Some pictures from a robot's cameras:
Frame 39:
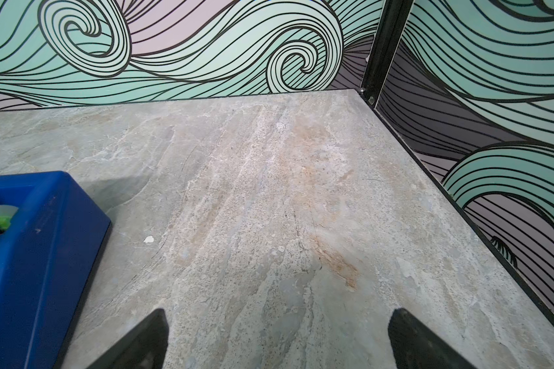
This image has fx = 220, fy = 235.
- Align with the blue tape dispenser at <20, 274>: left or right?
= left
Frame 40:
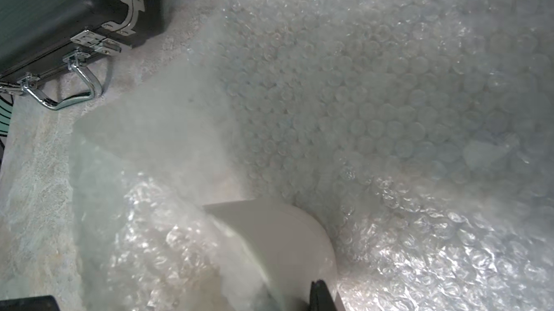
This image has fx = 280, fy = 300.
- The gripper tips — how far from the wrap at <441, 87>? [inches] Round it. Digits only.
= 5
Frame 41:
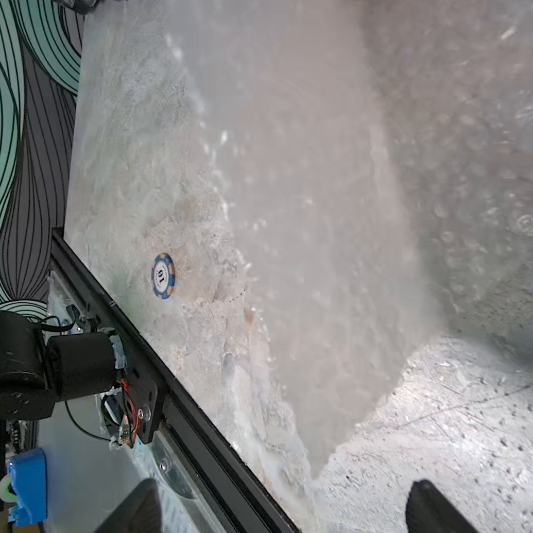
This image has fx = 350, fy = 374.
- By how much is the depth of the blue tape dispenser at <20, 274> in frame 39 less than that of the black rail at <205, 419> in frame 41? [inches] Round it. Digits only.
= 6
